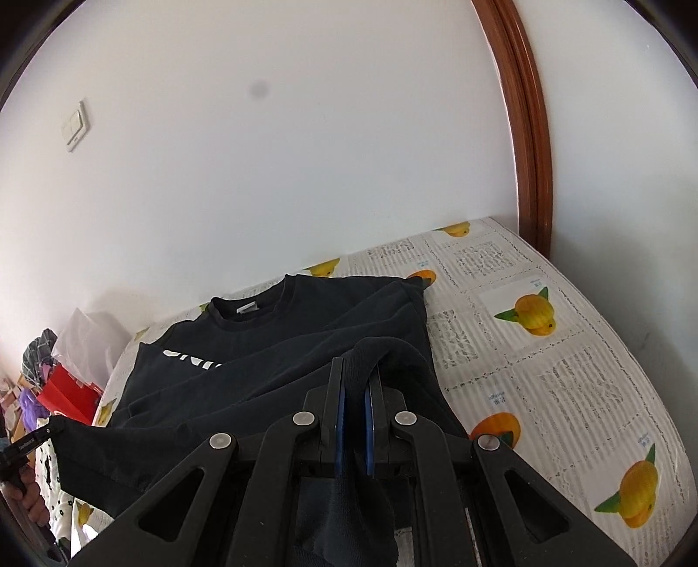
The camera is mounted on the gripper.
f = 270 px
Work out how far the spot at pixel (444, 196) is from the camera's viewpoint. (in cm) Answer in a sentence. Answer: The distance from the camera to the spot at pixel (444, 196) is 42.1 centimetres.
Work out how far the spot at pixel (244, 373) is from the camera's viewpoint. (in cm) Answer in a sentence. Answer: The distance from the camera to the spot at pixel (244, 373) is 29.3 centimetres.
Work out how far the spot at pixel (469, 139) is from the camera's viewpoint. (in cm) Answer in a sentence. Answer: The distance from the camera to the spot at pixel (469, 139) is 36.1 centimetres.
